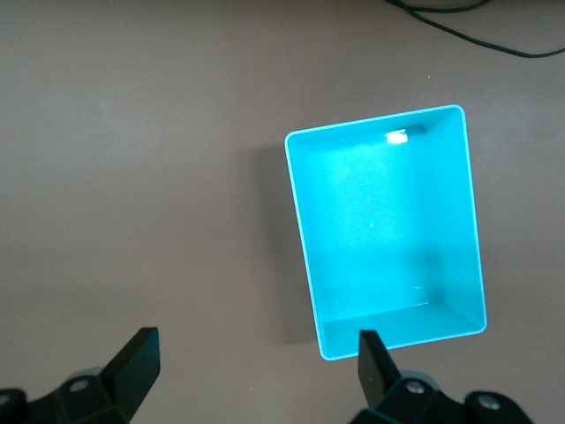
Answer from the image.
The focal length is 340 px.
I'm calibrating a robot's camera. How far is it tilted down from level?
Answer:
84 degrees
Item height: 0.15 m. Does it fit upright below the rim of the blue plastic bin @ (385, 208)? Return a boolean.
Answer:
False
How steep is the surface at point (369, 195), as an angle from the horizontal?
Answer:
0 degrees
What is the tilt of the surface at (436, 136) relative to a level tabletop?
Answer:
87 degrees
